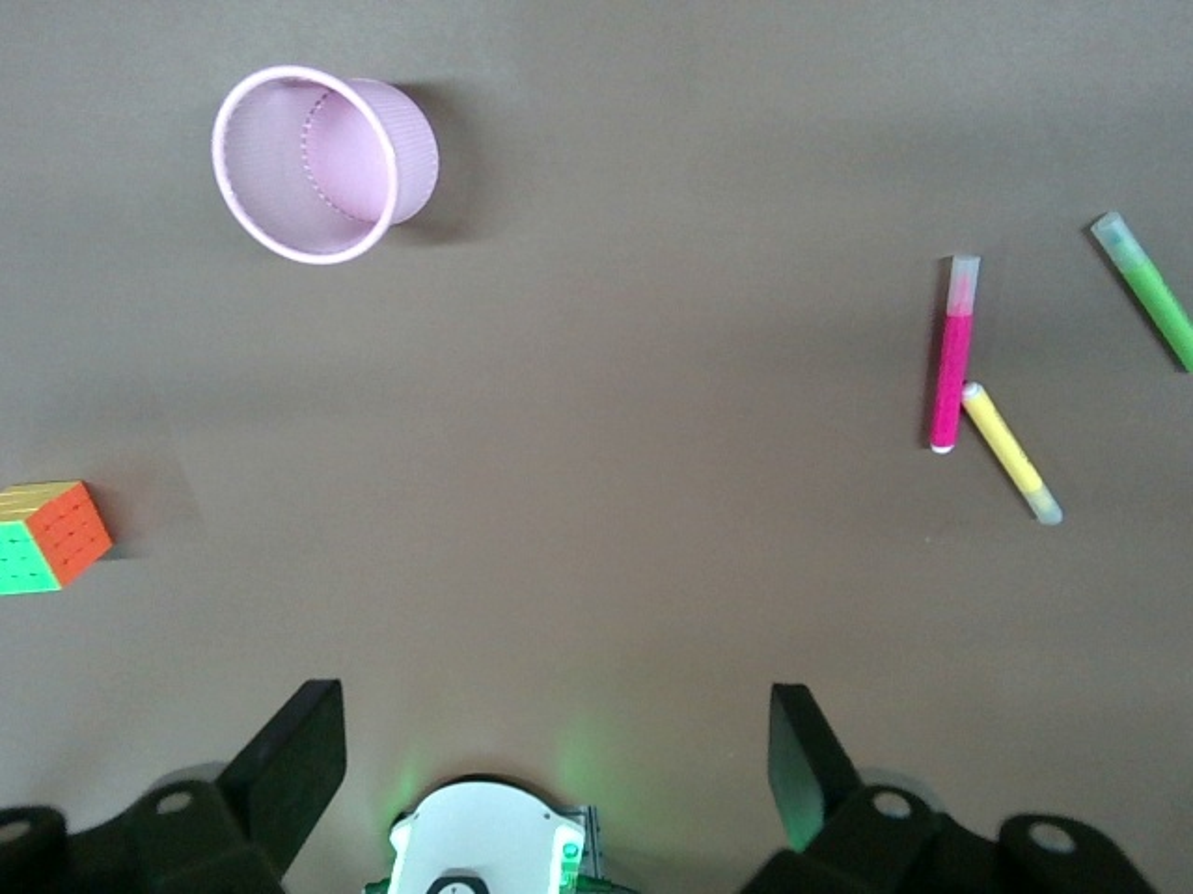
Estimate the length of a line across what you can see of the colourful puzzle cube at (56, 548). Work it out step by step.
Real size ≈ 7.9 cm
Endpoints: (56, 483), (56, 589)
Size in pixels = 589 − 483 = 106 px
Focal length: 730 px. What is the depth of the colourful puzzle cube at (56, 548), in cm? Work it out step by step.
Distance from the camera = focal length × real size / size in pixels = 730 × 7.9 / 106 = 54.4 cm
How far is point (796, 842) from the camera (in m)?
0.131
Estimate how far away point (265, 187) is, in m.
0.379
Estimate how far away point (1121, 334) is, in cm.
46.0
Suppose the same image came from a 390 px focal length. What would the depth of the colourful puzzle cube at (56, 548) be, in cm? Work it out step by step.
Distance from the camera = focal length × real size / size in pixels = 390 × 7.9 / 106 = 29.1 cm
